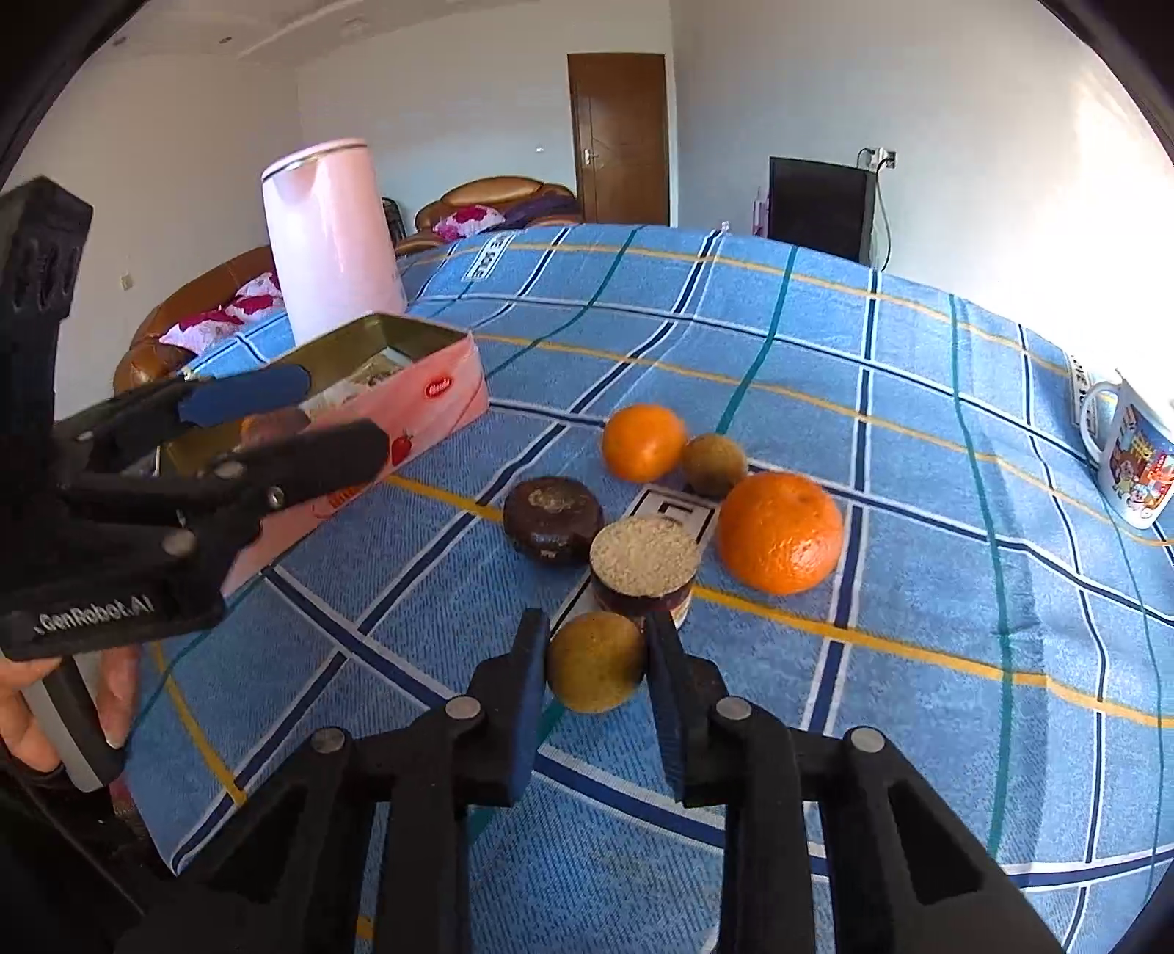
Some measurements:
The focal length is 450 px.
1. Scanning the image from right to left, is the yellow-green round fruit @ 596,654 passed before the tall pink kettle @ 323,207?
Yes
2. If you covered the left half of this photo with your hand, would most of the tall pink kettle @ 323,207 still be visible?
No
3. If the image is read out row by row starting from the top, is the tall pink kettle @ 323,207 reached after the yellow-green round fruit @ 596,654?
No
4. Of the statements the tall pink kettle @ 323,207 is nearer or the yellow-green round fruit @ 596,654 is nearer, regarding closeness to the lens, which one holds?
The yellow-green round fruit is nearer
